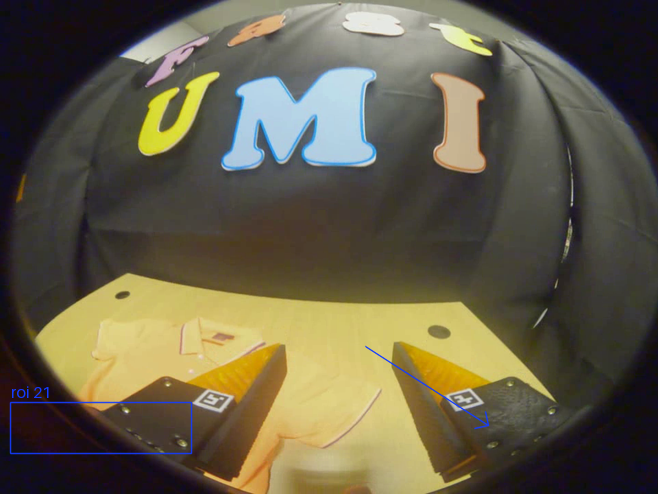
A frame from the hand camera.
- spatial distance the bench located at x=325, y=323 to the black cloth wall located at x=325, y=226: 22.9 centimeters
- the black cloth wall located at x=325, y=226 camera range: 45.7 centimeters
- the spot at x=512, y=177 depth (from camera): 36.6 centimeters
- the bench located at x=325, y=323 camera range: 43.0 centimeters
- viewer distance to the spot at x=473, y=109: 32.3 centimeters
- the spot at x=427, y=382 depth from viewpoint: 8.2 centimeters
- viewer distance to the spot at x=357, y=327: 41.5 centimeters
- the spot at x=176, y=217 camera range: 46.0 centimeters
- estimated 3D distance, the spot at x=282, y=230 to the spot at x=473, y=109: 55.2 centimeters
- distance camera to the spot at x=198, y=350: 29.0 centimeters
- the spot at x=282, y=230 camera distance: 46.2 centimeters
